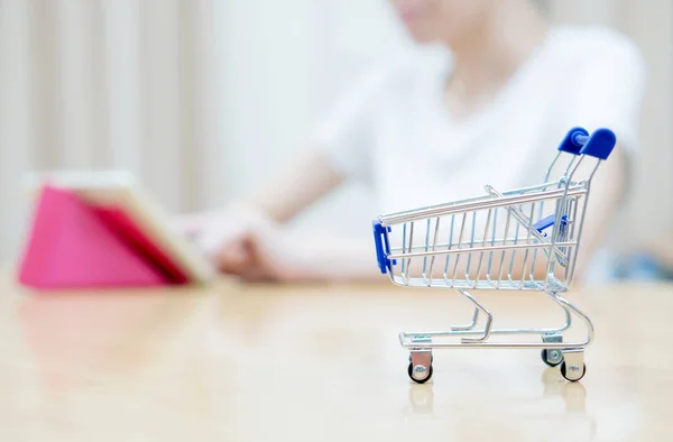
| distance to the pink tablet case @ (91,247) minus distance to the wire mesh side panel @ (489,243) (mm) | 471 |
| the spot at pixel (105,248) depth (from camera) (mm) | 1154 |
| the spot at pixel (463,154) depth from viewpoint (mm) | 1274 |
| depth to the spot at pixel (113,278) (mm) | 1152 |
| 3D distance between the spot at pixel (606,81) and the wire mesh side panel @ (489,243) (mm) | 520 |
| spatial distance the pink tablet case @ (91,247) to the spot at pixel (113,278) (mm) | 38 |
| the spot at pixel (606,81) camera distance (mm) | 1140 |
